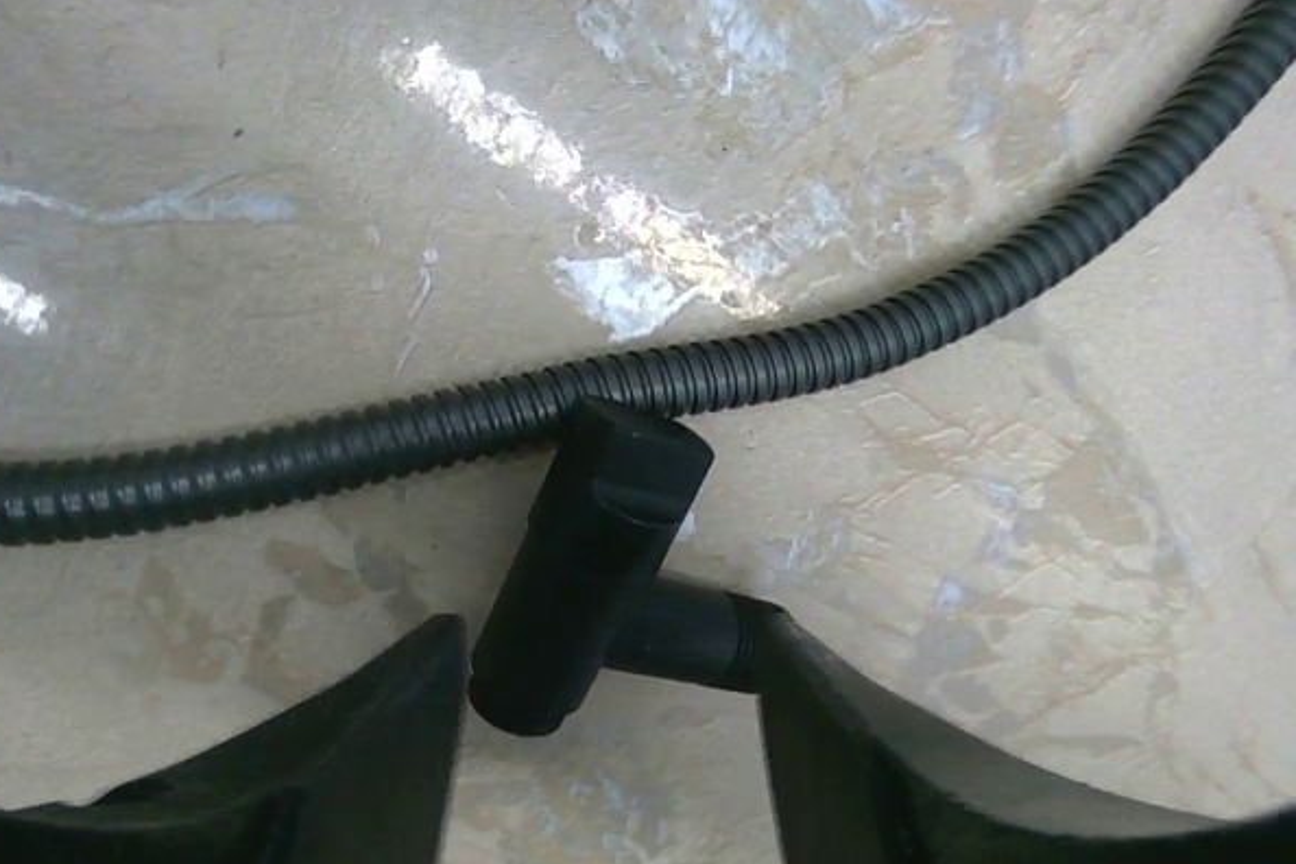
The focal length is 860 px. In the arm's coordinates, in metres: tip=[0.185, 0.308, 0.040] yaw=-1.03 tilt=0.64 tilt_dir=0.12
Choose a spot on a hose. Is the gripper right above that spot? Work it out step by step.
Hose: pixel (33, 500)
Spot straight below the gripper: (605, 632)
Offset right in the image ≈ -0.089 m
Offset up in the image ≈ 0.027 m
Image right, in the arm's axes = (cos(yaw), sin(yaw)) = (cos(-1.03), sin(-1.03)) = (0.515, -0.857)
Image up, in the arm's axes = (-sin(yaw), cos(yaw)) = (0.857, 0.515)
Move = offset right * image right + offset up * image up = -0.089 * (0.515, -0.857) + 0.027 * (0.857, 0.515) = (-0.023, 0.090) m
New position = tip + move = (0.185, 0.308) + (-0.023, 0.090) = (0.162, 0.398) m
Distance to move = sqrt((-0.023)^2 + 0.090^2) = 0.093 m
Lined up (within 0.02 m)? 0.093 >= 0.02, so no
